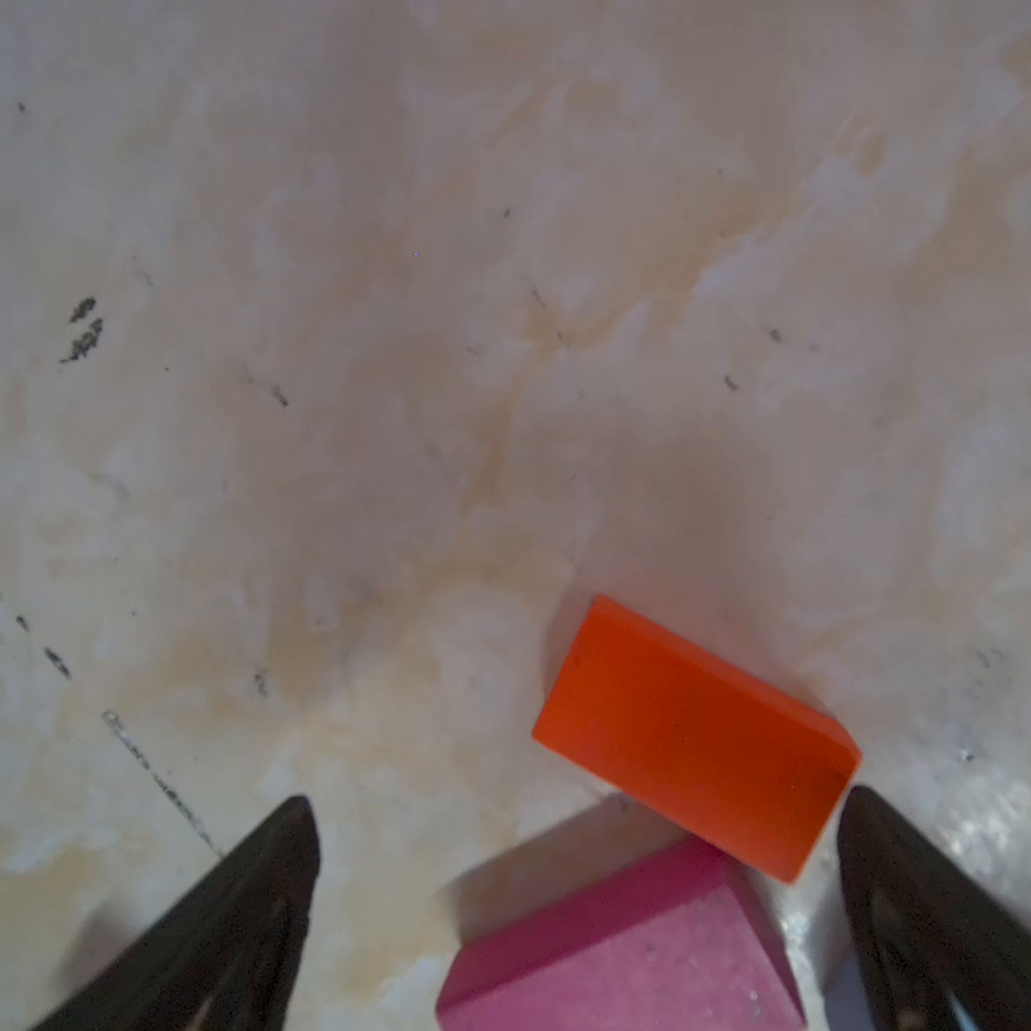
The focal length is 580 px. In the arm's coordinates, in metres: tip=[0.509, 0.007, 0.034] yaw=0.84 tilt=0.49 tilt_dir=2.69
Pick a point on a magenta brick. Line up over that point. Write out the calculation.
Magenta brick: pixel (620, 966)
Spot straight below the gripper: (585, 777)
Error right in the image ≈ 0.009 m
Error up in the image ≈ -0.025 m
Image right, in the arm's axes = (cos(yaw), sin(yaw)) = (cos(0.84), sin(0.84)) = (0.667, 0.745)
Image up, in the arm's axes = (-sin(yaw), cos(yaw)) = (-0.745, 0.667)
Move = error right × image right + error up × image up = 0.009 × (0.667, 0.745) + (-0.025) × (-0.745, 0.667) = (0.025, -0.010) m
New position = tip + move = (0.509, 0.007) + (0.025, -0.010) = (0.534, -0.003) m
Distance to move = √(0.025² + (-0.010)²) = 0.027 m
Lined up before moving (within 0.02 m)? 0.027 ≥ 0.02, so no
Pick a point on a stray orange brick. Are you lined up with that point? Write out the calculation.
Stray orange brick: pixel (695, 737)
Spot straight below the gripper: (585, 777)
Error right in the image ≈ 0.021 m
Error up in the image ≈ 0.014 m
Image right, in the arm's axes = (cos(yaw), sin(yaw)) = (cos(0.84), sin(0.84)) = (0.667, 0.745)
Image up, in the arm's axes = (-sin(yaw), cos(yaw)) = (-0.745, 0.667)
Move = error right × image right + error up × image up = 0.021 × (0.667, 0.745) + 0.014 × (-0.745, 0.667) = (0.004, 0.025) m
New position = tip + move = (0.509, 0.007) + (0.004, 0.025) = (0.513, 0.032) m
Distance to move = √(0.004² + 0.025²) = 0.025 m
Lined up (within 0.02 m)? 0.025 ≥ 0.02, so no
